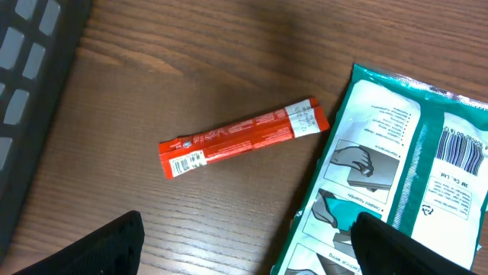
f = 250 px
The barcode seen at (460, 151) — how far ahead of the fingertips along the approach axis? Give it in cm. -> Roughly 10.6 centimetres.
How far does the hand need to go straight ahead to be even with the packet seen at (188, 152)? Give it in cm. -> Still 12.5 centimetres.
Q: lateral offset of the packet seen at (188, 152) from the end effector's fingertips. Give it in cm. -> 5.1 centimetres to the left to line up with the packet seen at (188, 152).
Is the barcode seen at (460, 151) rightward of where the gripper currently is? -> yep
